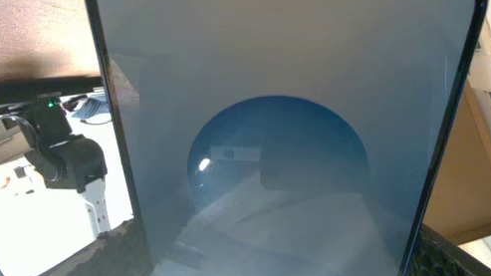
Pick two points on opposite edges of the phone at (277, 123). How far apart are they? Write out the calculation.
Actual size ≈ 7.7 cm
Opposite edges: (115, 123), (450, 123)
Apparent size = 450 - 115 = 335 px
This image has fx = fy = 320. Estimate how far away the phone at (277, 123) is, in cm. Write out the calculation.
Depth = focal length × actual size / apparent size = 320 × 7.7 / 335 = 7.4 cm
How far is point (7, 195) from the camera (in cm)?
264.7
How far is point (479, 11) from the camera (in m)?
0.06
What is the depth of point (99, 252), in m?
0.07
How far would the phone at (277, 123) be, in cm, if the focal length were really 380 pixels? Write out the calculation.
Depth = focal length × actual size / apparent size = 380 × 7.7 / 335 = 8.7 cm
